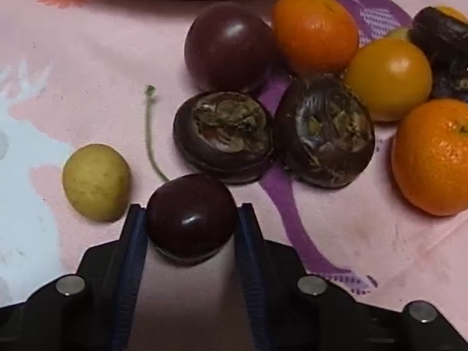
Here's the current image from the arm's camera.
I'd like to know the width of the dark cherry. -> approx. 2.9cm
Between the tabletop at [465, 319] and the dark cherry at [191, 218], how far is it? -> approx. 11.1cm
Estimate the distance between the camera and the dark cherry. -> approx. 10.8cm
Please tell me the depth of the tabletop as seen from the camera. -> approx. 9.4cm
